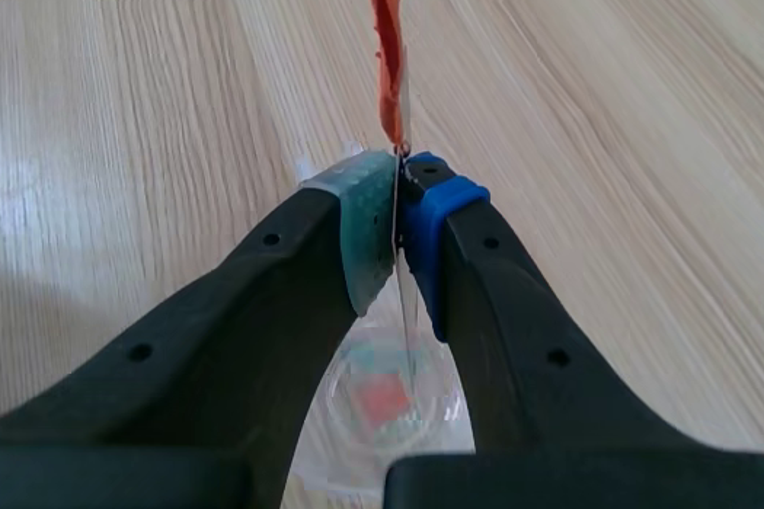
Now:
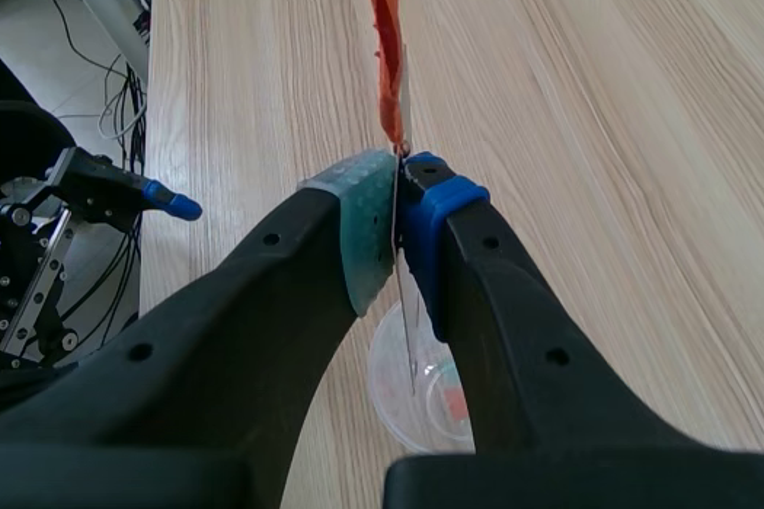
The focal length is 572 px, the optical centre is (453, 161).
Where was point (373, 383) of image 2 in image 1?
hidden
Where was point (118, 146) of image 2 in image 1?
out of view
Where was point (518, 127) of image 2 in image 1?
[428, 45]
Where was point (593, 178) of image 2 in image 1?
[525, 100]
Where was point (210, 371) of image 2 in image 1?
on the gripper
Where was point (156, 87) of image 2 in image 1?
out of view
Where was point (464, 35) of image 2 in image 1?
out of view
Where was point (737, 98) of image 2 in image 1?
[674, 11]
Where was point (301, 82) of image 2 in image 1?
out of view
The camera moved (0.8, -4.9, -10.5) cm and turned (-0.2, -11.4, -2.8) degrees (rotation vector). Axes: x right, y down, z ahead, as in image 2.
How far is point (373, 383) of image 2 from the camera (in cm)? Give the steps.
In image 1: hidden, so can't triangulate
Estimated depth: about 37.1 cm
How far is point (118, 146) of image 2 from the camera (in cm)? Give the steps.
In image 1: out of view, so can't triangulate
Estimated depth: about 152.3 cm
